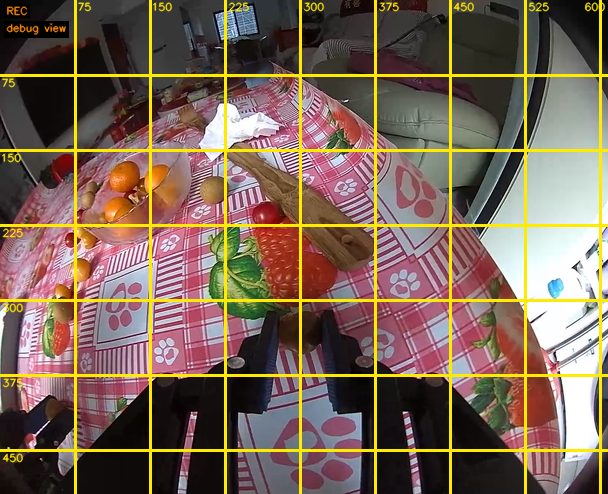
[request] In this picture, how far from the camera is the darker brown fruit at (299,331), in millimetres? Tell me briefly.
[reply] The darker brown fruit at (299,331) is at a depth of 113mm.
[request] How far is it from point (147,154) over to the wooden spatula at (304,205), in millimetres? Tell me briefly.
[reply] The segment joining point (147,154) and the wooden spatula at (304,205) has a length of 195mm.
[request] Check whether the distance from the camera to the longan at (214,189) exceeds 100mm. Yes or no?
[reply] Yes.
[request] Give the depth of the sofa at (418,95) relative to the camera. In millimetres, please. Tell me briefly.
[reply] The sofa at (418,95) is at a depth of 449mm.
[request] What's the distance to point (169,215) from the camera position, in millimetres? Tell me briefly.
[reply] Measured from the camera, point (169,215) is 177mm away.
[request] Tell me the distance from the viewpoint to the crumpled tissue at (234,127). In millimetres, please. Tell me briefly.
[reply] Seen from the camera, the crumpled tissue at (234,127) lies at a depth of 229mm.
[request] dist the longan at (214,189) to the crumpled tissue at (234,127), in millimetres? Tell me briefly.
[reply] The longan at (214,189) and the crumpled tissue at (234,127) sit about 99mm from each other.
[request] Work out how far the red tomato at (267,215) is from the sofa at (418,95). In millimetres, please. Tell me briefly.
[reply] The straight-line distance between the red tomato at (267,215) and the sofa at (418,95) is 606mm.
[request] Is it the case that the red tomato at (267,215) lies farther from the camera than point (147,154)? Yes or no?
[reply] No.
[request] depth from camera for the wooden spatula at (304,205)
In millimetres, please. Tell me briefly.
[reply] Along the camera's viewing axis, the wooden spatula at (304,205) is 170mm out.
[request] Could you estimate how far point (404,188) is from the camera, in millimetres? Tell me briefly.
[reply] Measured from the camera, point (404,188) is 144mm away.
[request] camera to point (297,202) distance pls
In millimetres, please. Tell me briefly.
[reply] The distance from the camera to point (297,202) is 173mm.
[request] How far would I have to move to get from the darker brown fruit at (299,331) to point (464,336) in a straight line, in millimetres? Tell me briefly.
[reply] The distance of the darker brown fruit at (299,331) from point (464,336) is about 92mm.
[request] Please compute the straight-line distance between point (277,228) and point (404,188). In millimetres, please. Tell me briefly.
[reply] The segment joining point (277,228) and point (404,188) has a length of 96mm.
